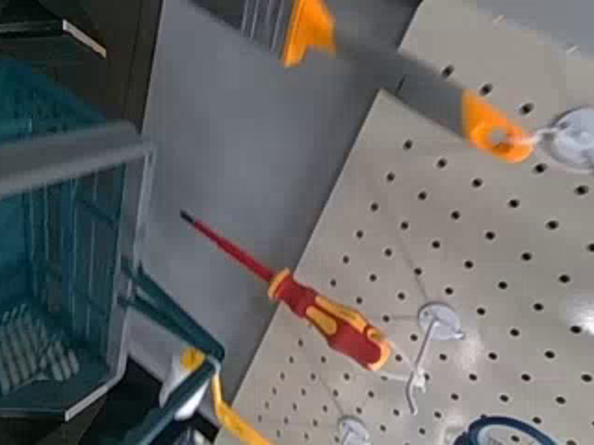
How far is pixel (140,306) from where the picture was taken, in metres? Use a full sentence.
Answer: Relative to the camera, pixel (140,306) sits at a depth of 0.375 metres.
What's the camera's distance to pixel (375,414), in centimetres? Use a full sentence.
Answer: From the lens, pixel (375,414) is about 40.1 centimetres away.
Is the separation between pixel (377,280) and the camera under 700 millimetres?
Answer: Yes
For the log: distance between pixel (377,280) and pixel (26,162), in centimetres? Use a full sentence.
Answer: The distance separating pixel (377,280) and pixel (26,162) is roughly 26.9 centimetres.
